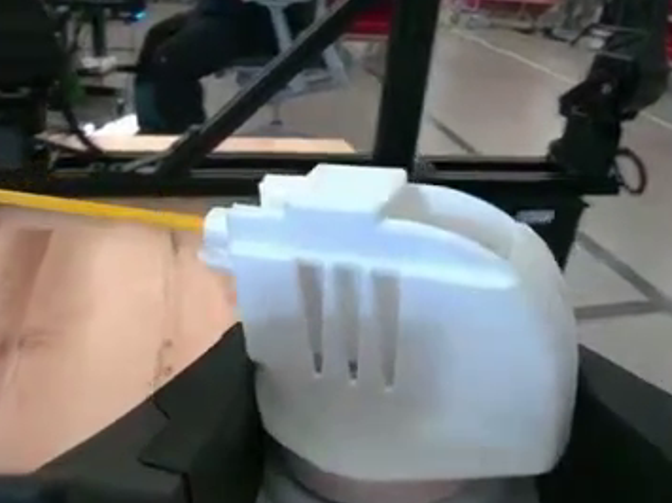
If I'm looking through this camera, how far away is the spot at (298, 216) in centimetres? 7.6
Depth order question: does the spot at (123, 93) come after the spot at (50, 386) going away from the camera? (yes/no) yes
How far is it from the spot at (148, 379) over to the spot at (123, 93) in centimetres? 315.7
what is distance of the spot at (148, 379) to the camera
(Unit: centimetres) 37.0
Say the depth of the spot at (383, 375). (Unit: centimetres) 8.1
